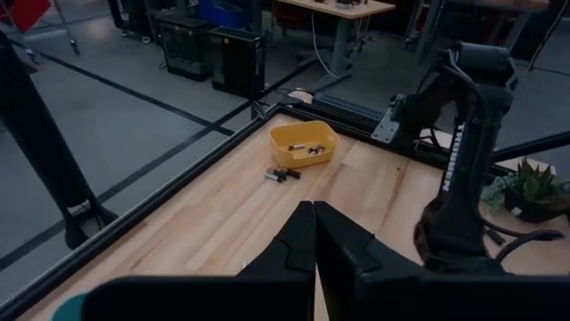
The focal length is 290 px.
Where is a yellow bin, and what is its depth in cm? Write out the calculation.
Pixel: (312, 134)
Edges: (272, 150), (338, 137)
Size in the image = √((338 - 272)² + (150 - 137)²) = 67 px
Real size ≈ 16.4 cm
Depth = focal length × real size / size in the image = 290 × 16.4 / 67 = 71.0 cm
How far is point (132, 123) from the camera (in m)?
2.248
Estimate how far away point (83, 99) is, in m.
2.496
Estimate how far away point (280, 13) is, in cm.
337.3
